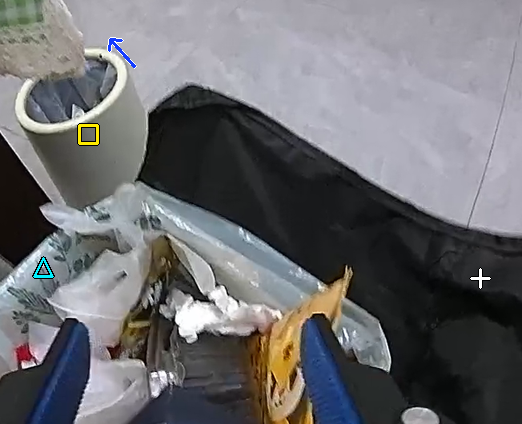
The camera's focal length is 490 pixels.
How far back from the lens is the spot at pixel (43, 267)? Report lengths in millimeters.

Approximately 276 mm.

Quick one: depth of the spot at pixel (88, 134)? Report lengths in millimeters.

Approximately 759 mm.

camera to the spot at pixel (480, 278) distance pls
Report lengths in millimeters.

Approximately 310 mm.

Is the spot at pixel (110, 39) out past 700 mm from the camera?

Yes.

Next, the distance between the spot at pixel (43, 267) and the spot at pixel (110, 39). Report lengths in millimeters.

Approximately 1239 mm.

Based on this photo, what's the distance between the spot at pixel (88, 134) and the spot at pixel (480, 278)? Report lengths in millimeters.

Approximately 644 mm.

